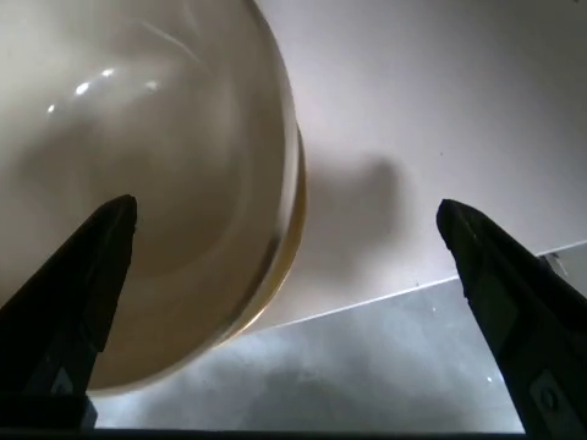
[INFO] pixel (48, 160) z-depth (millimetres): 162
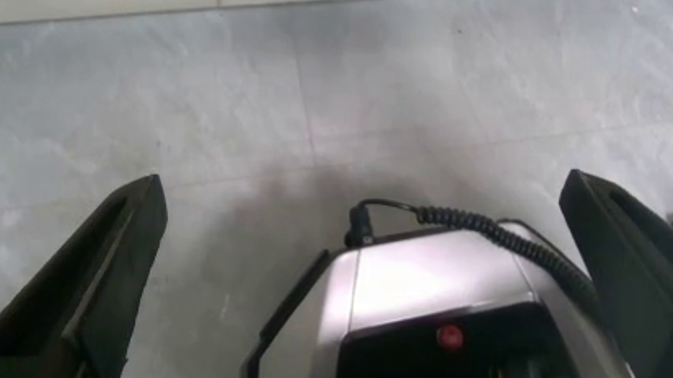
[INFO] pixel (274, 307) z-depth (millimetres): 810
